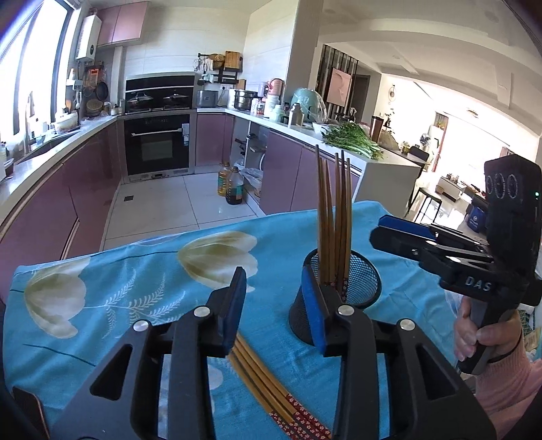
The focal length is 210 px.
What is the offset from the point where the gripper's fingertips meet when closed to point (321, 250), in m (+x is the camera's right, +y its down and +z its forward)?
(0.052, 0.000, 0.090)

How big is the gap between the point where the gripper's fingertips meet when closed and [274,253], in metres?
0.22

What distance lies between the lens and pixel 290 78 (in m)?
1.53

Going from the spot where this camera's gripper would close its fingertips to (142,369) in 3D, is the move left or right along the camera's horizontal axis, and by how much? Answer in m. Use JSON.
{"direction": "left", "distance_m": 0.043}

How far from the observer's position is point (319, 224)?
0.732 feet

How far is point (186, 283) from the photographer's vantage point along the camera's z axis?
267 mm

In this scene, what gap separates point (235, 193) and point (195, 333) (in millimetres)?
1843

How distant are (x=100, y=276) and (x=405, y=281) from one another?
20.39 inches

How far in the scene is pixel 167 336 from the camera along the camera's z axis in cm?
6.6

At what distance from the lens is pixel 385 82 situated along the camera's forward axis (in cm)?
333.9

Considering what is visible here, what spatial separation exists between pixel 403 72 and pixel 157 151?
4.62 metres

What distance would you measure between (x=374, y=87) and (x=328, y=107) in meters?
1.47

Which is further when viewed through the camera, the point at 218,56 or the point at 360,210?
the point at 218,56

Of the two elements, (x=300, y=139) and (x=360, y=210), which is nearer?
(x=360, y=210)

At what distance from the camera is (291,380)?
0.583 ft

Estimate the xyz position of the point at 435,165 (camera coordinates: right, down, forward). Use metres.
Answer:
(4.592, -1.503, 4.453)

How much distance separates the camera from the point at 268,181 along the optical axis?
1.49 metres

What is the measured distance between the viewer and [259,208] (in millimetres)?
1711

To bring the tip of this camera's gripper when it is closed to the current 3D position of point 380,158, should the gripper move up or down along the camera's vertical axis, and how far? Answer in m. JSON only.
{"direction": "up", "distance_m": 0.308}

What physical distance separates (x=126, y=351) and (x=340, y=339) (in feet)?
0.27

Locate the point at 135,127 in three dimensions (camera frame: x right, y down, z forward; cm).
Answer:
(-143.2, -94.9, 166.6)

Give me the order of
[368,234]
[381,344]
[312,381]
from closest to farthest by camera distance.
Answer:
1. [381,344]
2. [312,381]
3. [368,234]

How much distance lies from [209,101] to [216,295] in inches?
97.00

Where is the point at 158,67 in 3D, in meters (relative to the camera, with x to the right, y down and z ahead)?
(-1.408, -1.859, 1.754)

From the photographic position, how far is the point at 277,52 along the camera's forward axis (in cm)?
154.8

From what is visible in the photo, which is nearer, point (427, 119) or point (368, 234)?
point (368, 234)

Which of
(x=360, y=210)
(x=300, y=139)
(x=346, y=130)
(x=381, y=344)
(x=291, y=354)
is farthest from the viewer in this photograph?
(x=300, y=139)
